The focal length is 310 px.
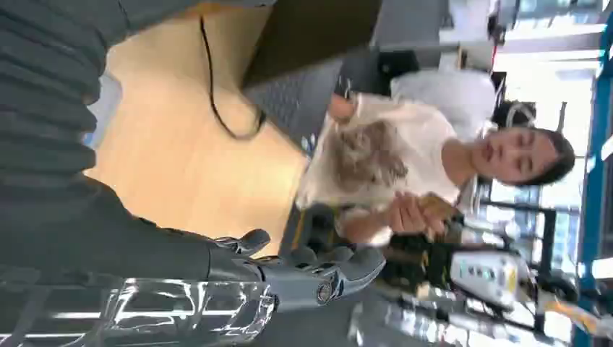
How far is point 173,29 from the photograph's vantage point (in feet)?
1.239
